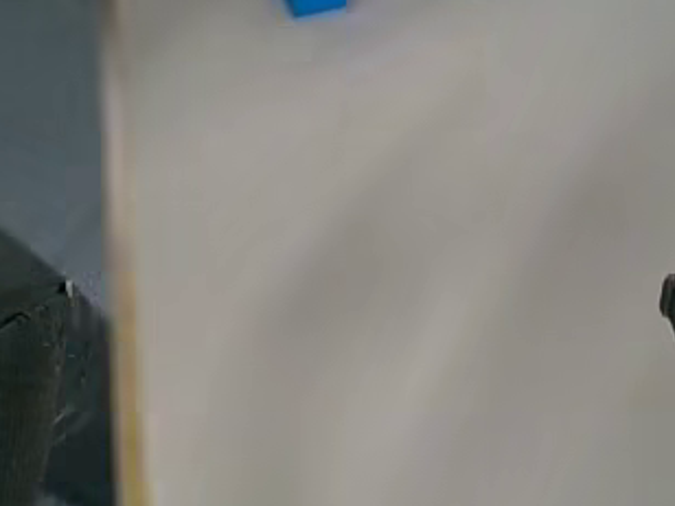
**Question:** How far is pixel (483, 279) from where the picture was taken?
**Answer:** Around 0.199 metres.

**Question:** How far is pixel (134, 496) from where the picture was taken?
**Answer:** Around 0.167 metres.

**Question:** How far is pixel (325, 353) from where the picture was taken?
**Answer:** Around 0.186 metres.

**Question:** How far is pixel (470, 410) from where the picture was taken?
**Answer:** Around 0.175 metres.

**Question:** How far is pixel (371, 369) from where the picture was taken?
**Answer:** Around 0.183 metres.

**Question:** How far is pixel (397, 143) from where the picture was taken?
**Answer:** Around 0.229 metres.

